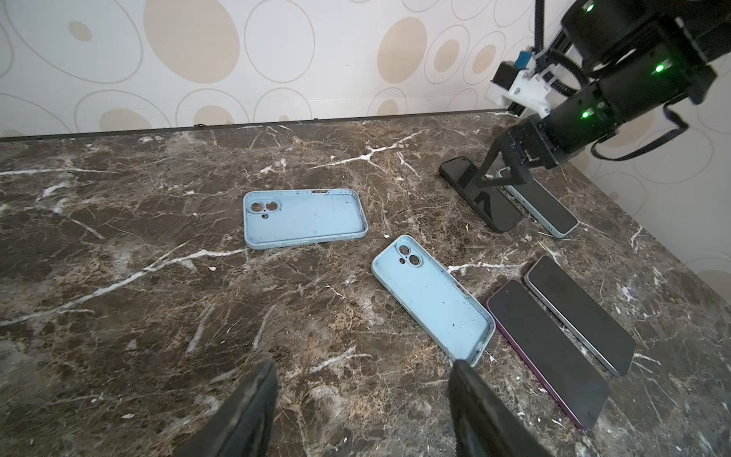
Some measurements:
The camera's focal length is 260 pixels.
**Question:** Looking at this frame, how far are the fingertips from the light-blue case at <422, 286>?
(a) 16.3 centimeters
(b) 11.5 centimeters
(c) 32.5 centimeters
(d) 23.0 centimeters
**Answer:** d

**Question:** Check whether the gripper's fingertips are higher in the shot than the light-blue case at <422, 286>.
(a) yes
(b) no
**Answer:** b

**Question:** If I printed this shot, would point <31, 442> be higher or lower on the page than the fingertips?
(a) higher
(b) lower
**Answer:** b

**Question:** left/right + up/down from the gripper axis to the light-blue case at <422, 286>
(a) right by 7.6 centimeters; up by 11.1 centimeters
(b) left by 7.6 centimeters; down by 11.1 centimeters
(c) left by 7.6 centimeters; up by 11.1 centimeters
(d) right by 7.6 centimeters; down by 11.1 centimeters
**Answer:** d

